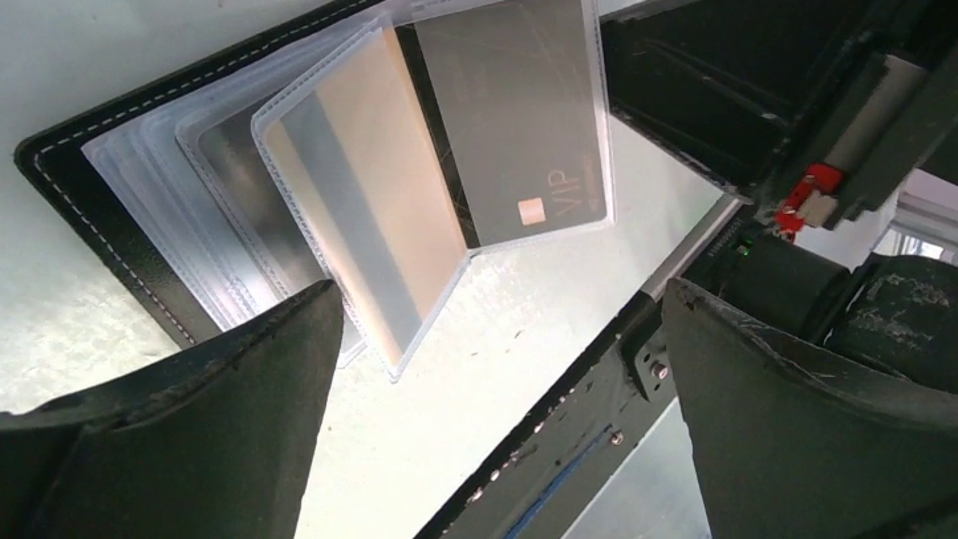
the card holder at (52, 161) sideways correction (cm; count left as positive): +10
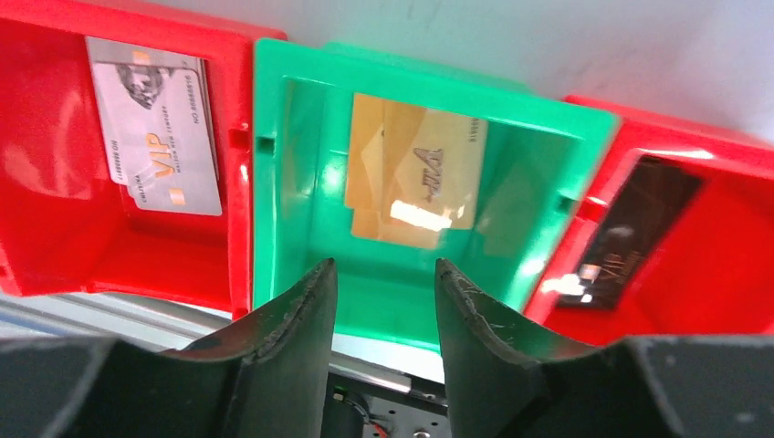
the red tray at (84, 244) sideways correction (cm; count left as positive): +18
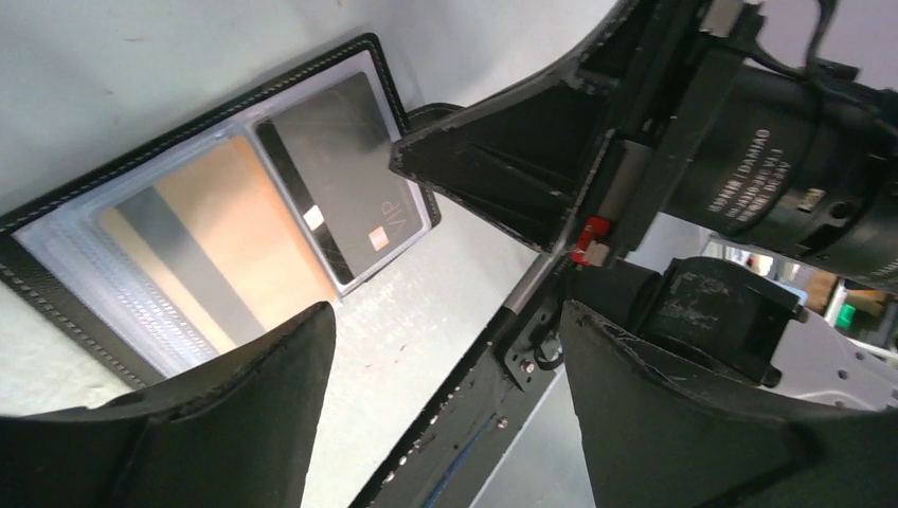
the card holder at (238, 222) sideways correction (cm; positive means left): +8
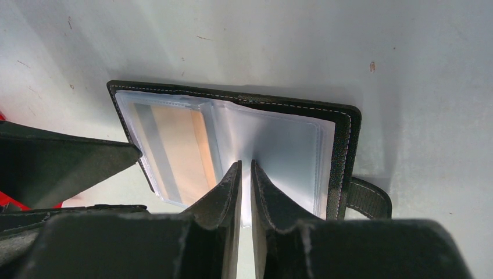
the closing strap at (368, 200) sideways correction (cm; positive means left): -6
